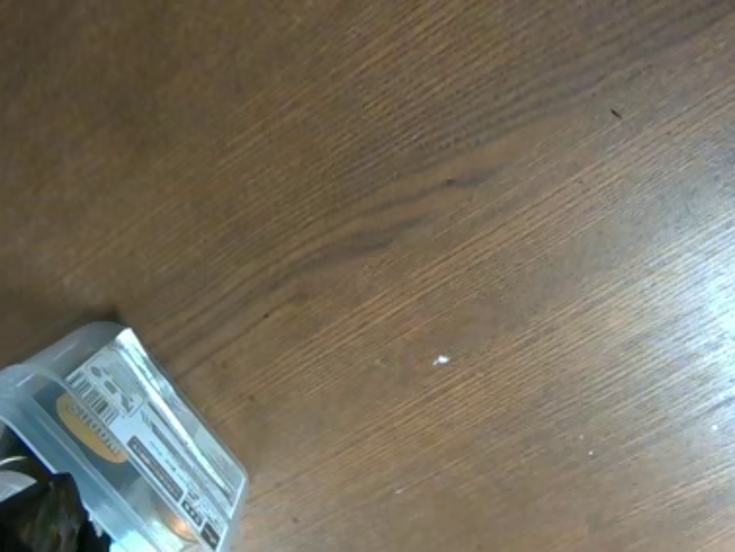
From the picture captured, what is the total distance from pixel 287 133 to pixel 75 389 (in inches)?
5.16

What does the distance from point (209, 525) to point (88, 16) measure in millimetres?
214

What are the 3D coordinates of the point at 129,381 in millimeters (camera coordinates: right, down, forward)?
(-100, 44, 270)

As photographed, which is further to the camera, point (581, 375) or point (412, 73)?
point (581, 375)

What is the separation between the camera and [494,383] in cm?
29.6

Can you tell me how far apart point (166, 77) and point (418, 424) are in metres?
0.19

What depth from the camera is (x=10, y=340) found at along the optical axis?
30.5 cm

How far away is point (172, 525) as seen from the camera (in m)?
0.24

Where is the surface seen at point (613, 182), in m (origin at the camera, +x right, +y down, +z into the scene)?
(0.106, -0.040, 0.267)

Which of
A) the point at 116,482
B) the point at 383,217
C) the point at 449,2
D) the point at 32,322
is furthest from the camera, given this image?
the point at 32,322

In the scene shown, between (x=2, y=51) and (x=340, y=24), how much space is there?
143 millimetres

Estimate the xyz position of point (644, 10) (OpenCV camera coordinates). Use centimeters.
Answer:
(11.1, -10.6, 24.9)

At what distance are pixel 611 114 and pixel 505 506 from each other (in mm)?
193

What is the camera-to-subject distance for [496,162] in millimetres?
269

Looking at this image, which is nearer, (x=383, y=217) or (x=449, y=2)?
(x=449, y=2)

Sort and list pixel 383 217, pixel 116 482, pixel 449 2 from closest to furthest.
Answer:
pixel 116 482 → pixel 449 2 → pixel 383 217

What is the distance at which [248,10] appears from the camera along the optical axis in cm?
25.9

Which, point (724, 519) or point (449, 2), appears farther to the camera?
point (724, 519)

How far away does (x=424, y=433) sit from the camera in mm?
305

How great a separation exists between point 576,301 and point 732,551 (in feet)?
0.66

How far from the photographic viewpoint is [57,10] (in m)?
0.26

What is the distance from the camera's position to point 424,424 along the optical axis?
11.96 inches

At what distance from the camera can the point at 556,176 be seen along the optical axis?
0.27 meters
